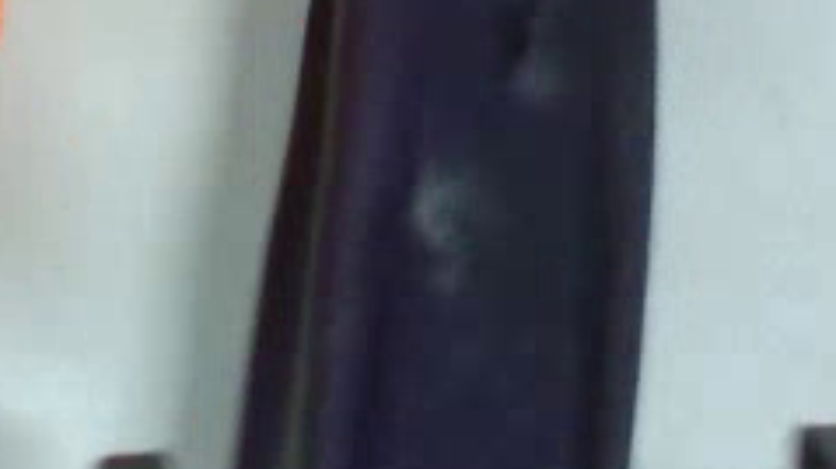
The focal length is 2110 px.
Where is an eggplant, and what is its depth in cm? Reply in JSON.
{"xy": [480, 159], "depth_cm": 21.3}
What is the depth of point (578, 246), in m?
0.215
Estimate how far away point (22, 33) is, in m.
0.234
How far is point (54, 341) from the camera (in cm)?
23.1
